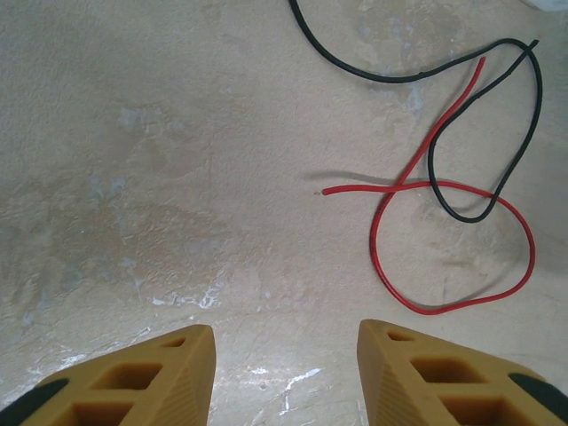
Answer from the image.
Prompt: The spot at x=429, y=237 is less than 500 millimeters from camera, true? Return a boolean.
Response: True

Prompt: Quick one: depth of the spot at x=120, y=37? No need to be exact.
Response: Around 140 millimeters.

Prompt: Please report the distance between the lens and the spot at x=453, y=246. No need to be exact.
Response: Around 221 millimeters.

